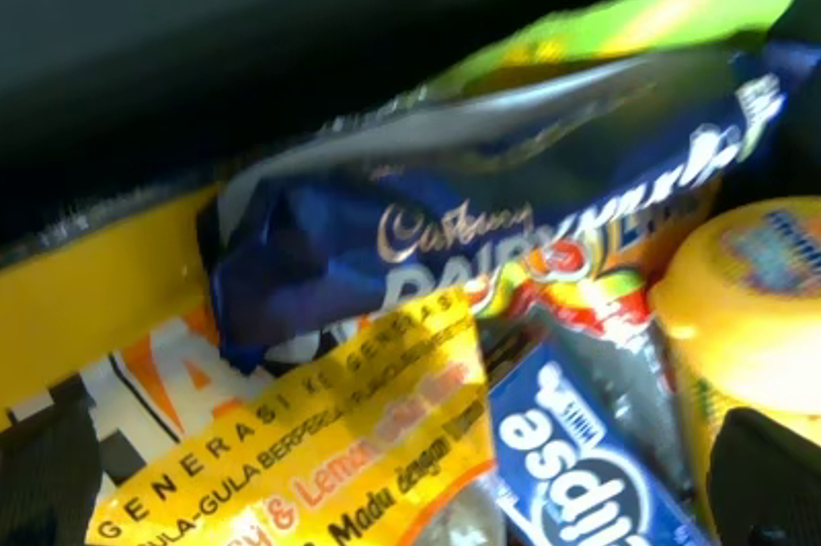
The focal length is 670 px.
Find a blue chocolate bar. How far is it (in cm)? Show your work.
Location: (596, 520)
Edges: (524, 538), (633, 454)
Size in the image = sqrt((633 - 524)^2 + (538 - 454)^2) = 138 px
Physical size ≈ 3.3 cm
Distance from the camera = focal length * physical size / size in the image = 670 * 3.3 / 138 = 16.0 cm
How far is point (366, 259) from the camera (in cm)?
11.4
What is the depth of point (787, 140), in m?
0.168
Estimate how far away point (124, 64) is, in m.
0.110
